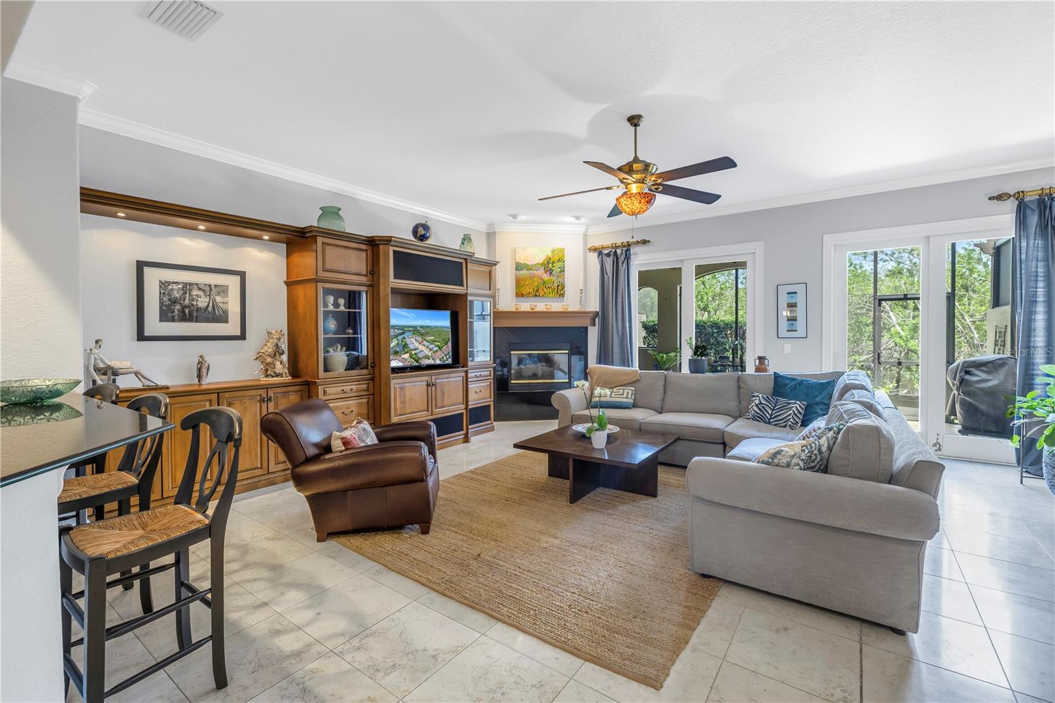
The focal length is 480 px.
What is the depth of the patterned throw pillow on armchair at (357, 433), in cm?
317.2
